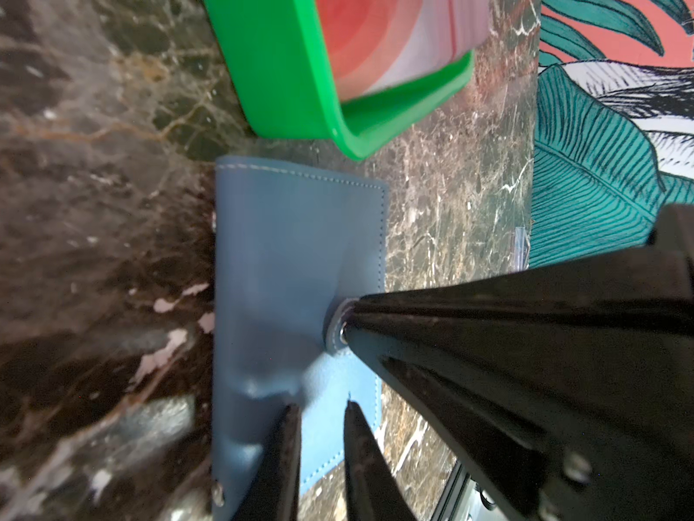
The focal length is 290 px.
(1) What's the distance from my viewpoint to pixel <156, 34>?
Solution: about 2.5in
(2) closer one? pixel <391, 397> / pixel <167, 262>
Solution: pixel <167, 262>
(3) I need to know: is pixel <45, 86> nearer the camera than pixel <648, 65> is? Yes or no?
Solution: yes
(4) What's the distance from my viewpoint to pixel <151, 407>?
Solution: about 2.8in
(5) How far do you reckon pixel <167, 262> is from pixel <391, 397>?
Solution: about 5.8in
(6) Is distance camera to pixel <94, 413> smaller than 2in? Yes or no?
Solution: no
